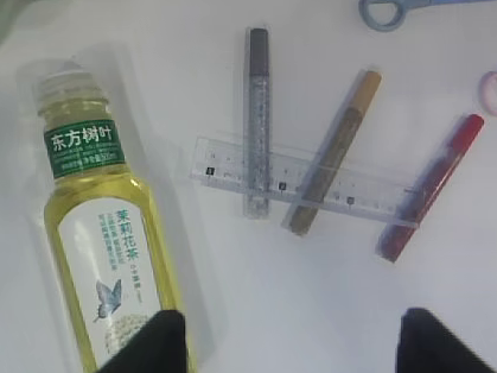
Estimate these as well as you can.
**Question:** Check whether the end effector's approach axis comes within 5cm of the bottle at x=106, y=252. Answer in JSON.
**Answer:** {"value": false}

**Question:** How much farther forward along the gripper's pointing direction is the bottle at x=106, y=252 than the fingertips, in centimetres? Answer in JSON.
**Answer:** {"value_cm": 18.6}

